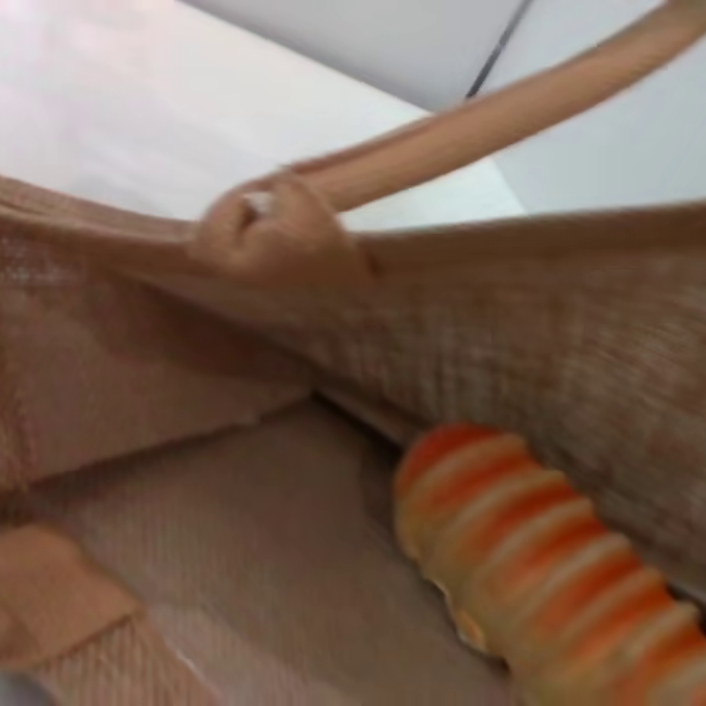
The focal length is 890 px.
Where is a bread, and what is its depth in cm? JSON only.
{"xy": [559, 575], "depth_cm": 25.6}
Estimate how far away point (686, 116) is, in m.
0.588
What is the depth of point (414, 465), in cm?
27.5
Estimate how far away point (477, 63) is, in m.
0.802
